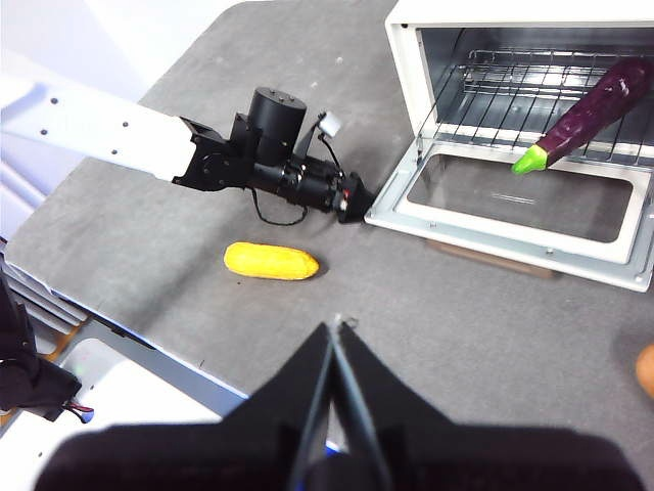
The way the corn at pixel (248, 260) must go, vertically in the frame, to land at the eggplant is up.
The horizontal direction the corn must move in the image to reach the eggplant is right.
